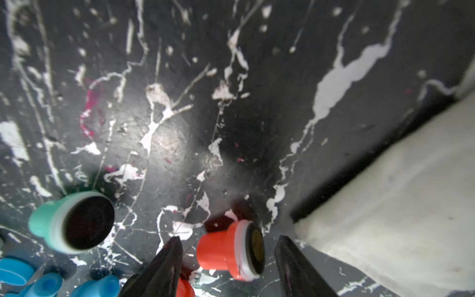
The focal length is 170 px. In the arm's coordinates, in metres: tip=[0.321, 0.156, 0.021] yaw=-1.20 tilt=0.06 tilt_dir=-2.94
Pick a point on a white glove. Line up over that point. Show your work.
White glove: at (385, 205)
Spot straight below the gripper: (231, 245)
Gap right in the image ≈ 0.076 m
Gap up in the image ≈ 0.030 m
Image right, in the arm's axes = (cos(yaw), sin(yaw)) = (cos(-1.20), sin(-1.20)) = (0.362, -0.932)
Image up, in the arm's axes = (-sin(yaw), cos(yaw)) = (0.932, 0.362)
Move = gap right * image right + gap up * image up = 0.076 * (0.362, -0.932) + 0.030 * (0.932, 0.362) = (0.055, -0.060) m
New position = tip + move = (0.321, 0.156) + (0.055, -0.060) = (0.376, 0.096) m
Distance to move = sqrt(0.055^2 + (-0.060)^2) = 0.081 m
Already lined up (within 0.02 m)? 0.081 >= 0.02, so no
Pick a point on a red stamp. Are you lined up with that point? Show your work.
Red stamp: at (226, 253)
Spot straight below the gripper: (231, 245)
Gap right in the image ≈ -0.003 m
Gap up in the image ≈ 0.013 m, ignoring height (the point only appears below the landing spot because of the viewpoint)
Image right, in the arm's axes = (cos(yaw), sin(yaw)) = (cos(-1.20), sin(-1.20)) = (0.362, -0.932)
Image up, in the arm's axes = (-sin(yaw), cos(yaw)) = (0.932, 0.362)
Move = gap right * image right + gap up * image up = -0.003 * (0.362, -0.932) + 0.013 * (0.932, 0.362) = (0.011, 0.008) m
New position = tip + move = (0.321, 0.156) + (0.011, 0.008) = (0.332, 0.164) m
Distance to move = sqrt(0.011^2 + 0.008^2) = 0.014 m
Lined up (within 0.02 m)? 0.014 < 0.02, so yes
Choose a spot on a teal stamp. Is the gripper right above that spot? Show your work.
Teal stamp: at (71, 222)
Spot straight below the gripper: (231, 245)
Gap right in the image ≈ -0.070 m
Gap up in the image ≈ 0.029 m
Image right, in the arm's axes = (cos(yaw), sin(yaw)) = (cos(-1.20), sin(-1.20)) = (0.362, -0.932)
Image up, in the arm's axes = (-sin(yaw), cos(yaw)) = (0.932, 0.362)
Move = gap right * image right + gap up * image up = -0.070 * (0.362, -0.932) + 0.029 * (0.932, 0.362) = (0.002, 0.076) m
New position = tip + move = (0.321, 0.156) + (0.002, 0.076) = (0.323, 0.232) m
Distance to move = sqrt(0.002^2 + 0.076^2) = 0.076 m
Lined up (within 0.02 m)? 0.076 >= 0.02, so no
